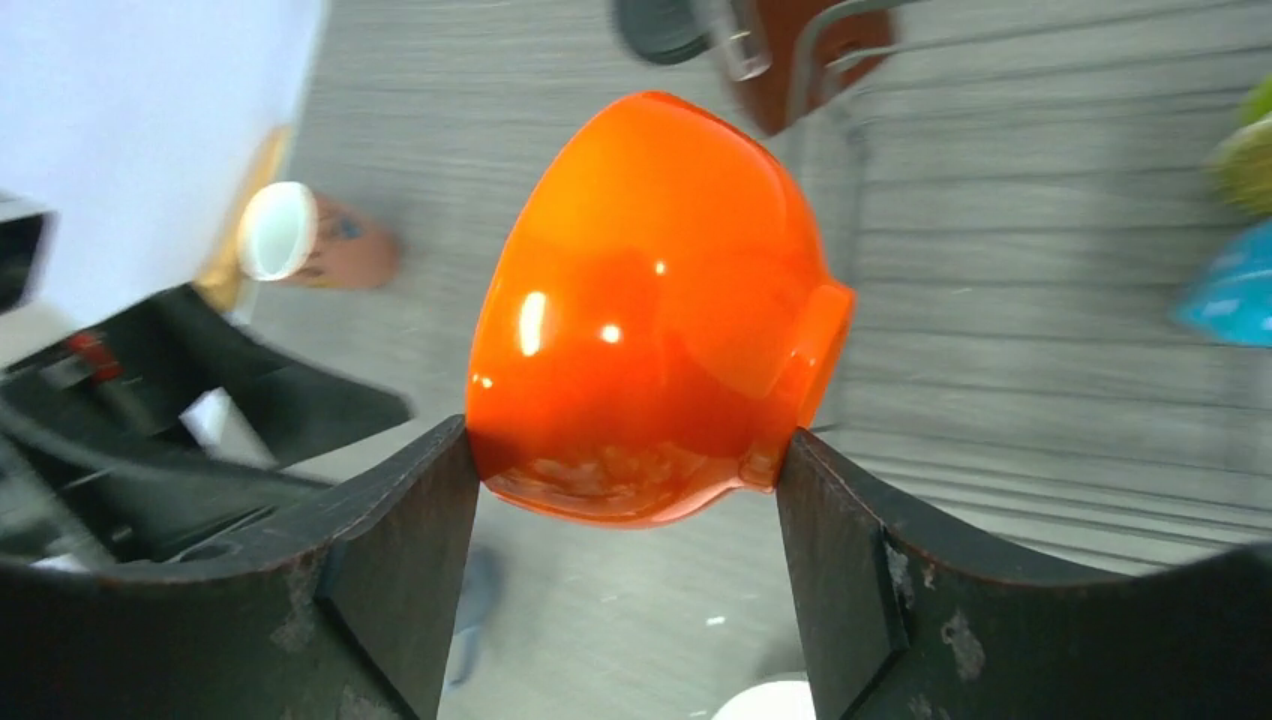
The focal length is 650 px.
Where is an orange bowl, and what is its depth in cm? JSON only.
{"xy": [660, 336], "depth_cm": 12.3}
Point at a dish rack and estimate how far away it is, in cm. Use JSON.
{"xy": [1026, 218], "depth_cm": 37.5}
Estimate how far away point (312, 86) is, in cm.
69.4
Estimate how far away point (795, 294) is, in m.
0.134
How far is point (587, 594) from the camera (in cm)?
47.5
